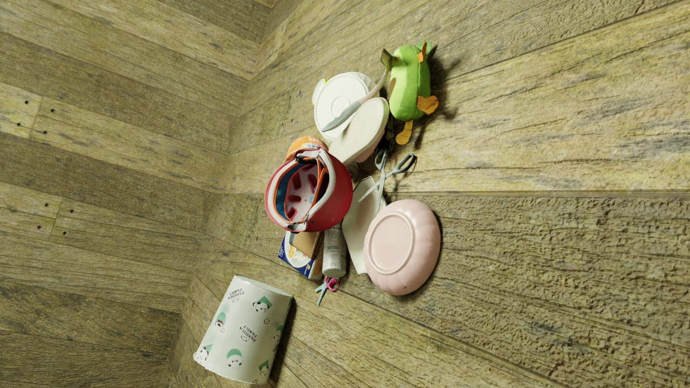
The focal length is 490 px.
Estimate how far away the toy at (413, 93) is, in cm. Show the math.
Edges: (396, 49), (408, 142)
Real size across the view ≈ 20.5 cm
Size in pixels = √((408 - 396)² + (142 - 49)²) = 94 px
Distance = focal length × real size / size in pixels = 490 × 20.5 / 94 = 106.9 cm
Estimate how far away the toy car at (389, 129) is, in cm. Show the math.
Edges: (389, 110), (375, 152)
Real size across the view ≈ 10.8 cm
Size in pixels = √((389 - 375)² + (152 - 110)²) = 44 px
Distance = focal length × real size / size in pixels = 490 × 10.8 / 44 = 120.3 cm
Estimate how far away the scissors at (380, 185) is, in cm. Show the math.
Edges: (414, 154), (374, 211)
Real size across the view ≈ 15.6 cm
Size in pixels = √((414 - 374)² + (211 - 154)²) = 70 px
Distance = focal length × real size / size in pixels = 490 × 15.6 / 70 = 109.2 cm
